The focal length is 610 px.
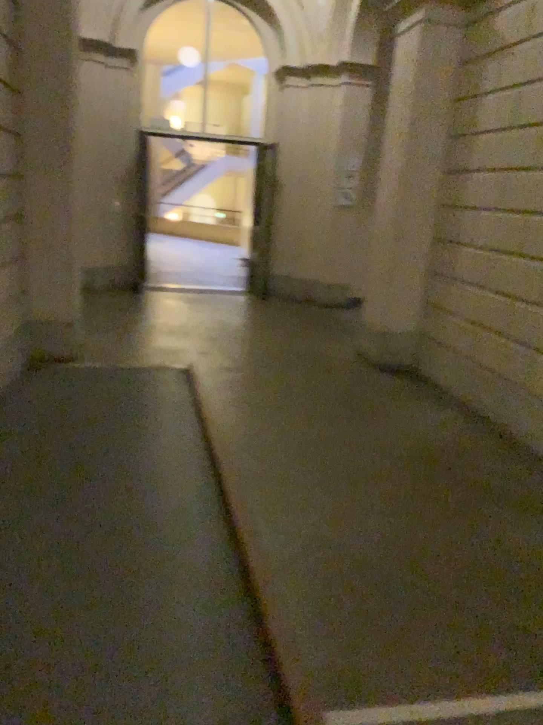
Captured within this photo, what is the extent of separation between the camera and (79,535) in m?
2.10

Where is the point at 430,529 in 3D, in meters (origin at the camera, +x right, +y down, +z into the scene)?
(0.75, 0.82, 2.87)

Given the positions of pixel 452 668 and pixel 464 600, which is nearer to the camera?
pixel 452 668

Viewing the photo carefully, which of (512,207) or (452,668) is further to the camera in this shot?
(512,207)

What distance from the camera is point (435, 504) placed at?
3111mm

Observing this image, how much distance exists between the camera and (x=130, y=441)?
10.2ft

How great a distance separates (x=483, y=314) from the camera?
448 centimetres

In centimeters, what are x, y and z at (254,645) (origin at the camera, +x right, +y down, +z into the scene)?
(-4, 75, 156)

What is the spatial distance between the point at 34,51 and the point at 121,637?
13.7 feet

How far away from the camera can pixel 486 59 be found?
4.55 m

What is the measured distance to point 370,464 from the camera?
3.53 m

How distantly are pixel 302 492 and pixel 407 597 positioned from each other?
88 cm

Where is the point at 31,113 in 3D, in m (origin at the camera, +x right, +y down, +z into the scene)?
(-1.70, -1.71, 4.32)

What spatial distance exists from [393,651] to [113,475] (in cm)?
133

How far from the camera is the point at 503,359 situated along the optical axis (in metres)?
4.21

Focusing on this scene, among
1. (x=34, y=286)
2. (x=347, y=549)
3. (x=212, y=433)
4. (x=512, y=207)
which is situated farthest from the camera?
(x=34, y=286)

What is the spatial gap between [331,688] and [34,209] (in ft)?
12.7

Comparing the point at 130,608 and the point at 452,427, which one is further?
the point at 452,427

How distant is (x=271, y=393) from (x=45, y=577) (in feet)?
9.45

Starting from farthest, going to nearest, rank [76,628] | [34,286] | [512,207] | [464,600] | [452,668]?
[34,286] → [512,207] → [464,600] → [452,668] → [76,628]

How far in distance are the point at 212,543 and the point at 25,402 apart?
6.89 feet

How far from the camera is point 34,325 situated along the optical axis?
470 cm

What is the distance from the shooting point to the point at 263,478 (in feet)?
10.6
